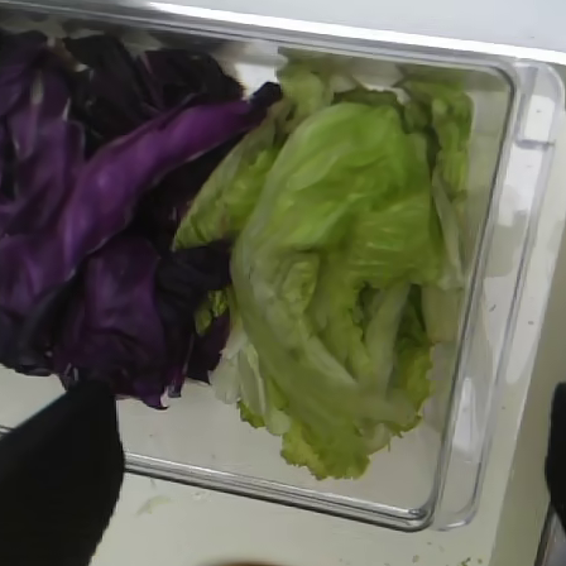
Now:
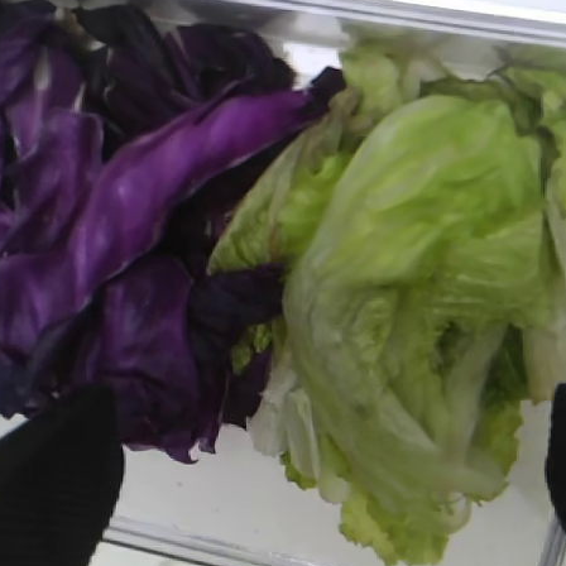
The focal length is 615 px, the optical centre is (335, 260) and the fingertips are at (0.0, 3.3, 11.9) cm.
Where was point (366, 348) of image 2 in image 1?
[295, 302]
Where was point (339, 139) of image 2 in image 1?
[273, 138]
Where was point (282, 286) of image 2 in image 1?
[229, 255]
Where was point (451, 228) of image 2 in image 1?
[355, 203]
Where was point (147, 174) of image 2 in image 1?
[121, 169]
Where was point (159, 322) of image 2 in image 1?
[132, 289]
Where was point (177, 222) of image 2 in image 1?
[147, 209]
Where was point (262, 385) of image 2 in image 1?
[221, 345]
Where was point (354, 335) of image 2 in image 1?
[285, 291]
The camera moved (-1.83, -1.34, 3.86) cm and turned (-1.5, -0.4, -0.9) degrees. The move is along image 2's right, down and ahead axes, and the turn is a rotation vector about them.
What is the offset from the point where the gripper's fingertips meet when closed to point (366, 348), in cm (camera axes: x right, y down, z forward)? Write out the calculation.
In image 1: (295, 302)
Lens distortion: small
Corrected for the turn = (295, 302) rotated by (1.5, 0.4, 0.9) degrees = (299, 285)
Disparity in x = 299 − 366 = -67 px
Pixels from centre = 299 − 335 = -36 px
Depth = (focal length × move right − pixels from centre × move ahead) / disparity = (615 × (-1.83) − (-36) × 3.86) / (-67) = (-1125.45 − (-138.96)) / (-67) = -986.49 / (-67) = 14.7 cm
Right of the camera = (x − centre x) × depth / focal length = (366 − 335) × 14.7 / 615 = 0.7 cm
Down from the camera = (y − centre y) × depth / focal length = (348 − 260) × 14.7 / 615 = 2.1 cm
Offset = (right, down, depth) − fingertips = (0.7, 2.1, 14.7) − (0.0, 3.3, 11.9) = (0.7, -1.2, 2.8) cm
Between the fingers? no
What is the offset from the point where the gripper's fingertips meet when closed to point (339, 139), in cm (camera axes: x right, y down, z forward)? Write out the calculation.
In image 1: (273, 138)
Lens distortion: small
Corrected for the turn = (273, 138) rotated by (1.5, 0.4, 0.9) degrees = (279, 120)
Disparity in x = 279 − 339 = -60 px
Pixels from centre = 279 − 335 = -56 px
Depth = (focal length × move right − pixels from centre × move ahead) / disparity = (615 × (-1.83) − (-56) × 3.86) / (-60) = (-1125.45 − (-216.16)) / (-60) = -909.29 / (-60) = 15.2 cm
Right of the camera = (x − centre x) × depth / focal length = (339 − 335) × 15.2 / 615 = 0.1 cm
Down from the camera = (y − centre y) × depth / focal length = (139 − 260) × 15.2 / 615 = -3.0 cm
Offset = (right, down, depth) − fingertips = (0.1, -3.0, 15.2) − (0.0, 3.3, 11.9) = (0.1, -6.3, 3.3) cm
Between the fingers? no
